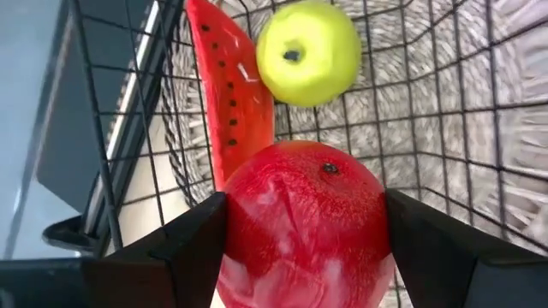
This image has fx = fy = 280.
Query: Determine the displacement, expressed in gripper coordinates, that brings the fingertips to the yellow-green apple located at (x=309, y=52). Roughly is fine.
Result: right 1cm, up 6cm and forward 9cm
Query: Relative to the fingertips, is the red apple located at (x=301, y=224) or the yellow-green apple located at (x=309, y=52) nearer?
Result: the red apple
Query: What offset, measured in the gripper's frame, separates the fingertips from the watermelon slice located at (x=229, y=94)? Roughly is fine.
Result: left 5cm, up 3cm and forward 11cm
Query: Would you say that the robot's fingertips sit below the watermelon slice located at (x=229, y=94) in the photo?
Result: yes
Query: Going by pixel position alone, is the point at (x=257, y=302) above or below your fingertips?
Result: below
